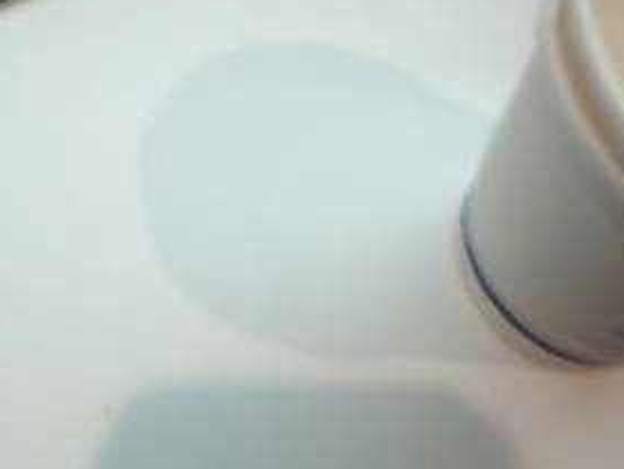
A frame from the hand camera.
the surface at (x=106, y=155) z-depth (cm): 23
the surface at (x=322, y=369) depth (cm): 22
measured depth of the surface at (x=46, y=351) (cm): 21
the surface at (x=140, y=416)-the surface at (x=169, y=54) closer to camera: surface at (x=140, y=416)
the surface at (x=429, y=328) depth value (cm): 23
